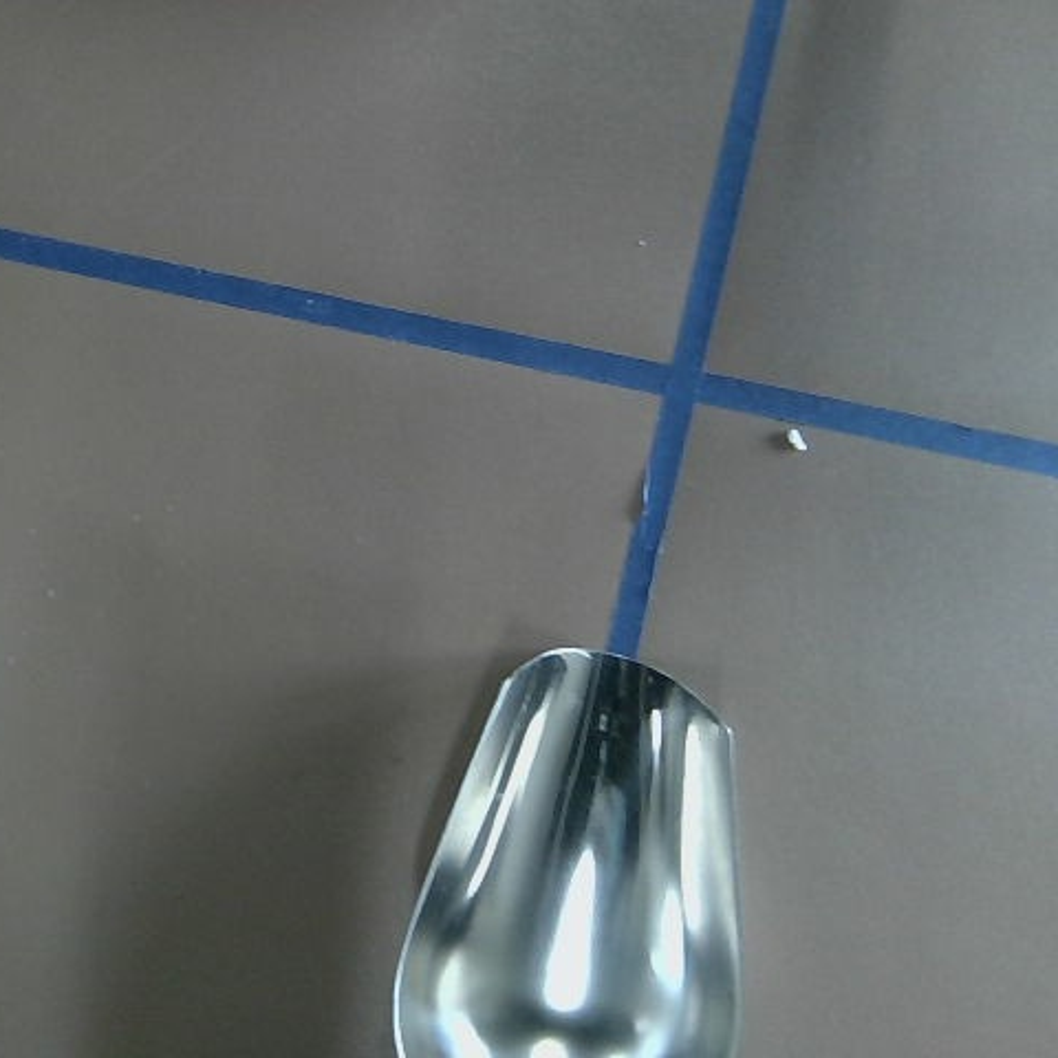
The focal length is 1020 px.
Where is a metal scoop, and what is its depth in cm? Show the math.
Position in the image: (576, 931)
Opposite edges: (437, 854), (732, 854)
Span in pixels = 732 − 437 = 295 px
True span ≈ 9.0 cm
Depth = focal length × true span ÷ span in pixels = 1020 × 9.0 ÷ 295 = 31.1 cm
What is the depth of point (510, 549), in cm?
33.0
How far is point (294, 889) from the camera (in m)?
0.331
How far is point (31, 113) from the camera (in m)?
0.342
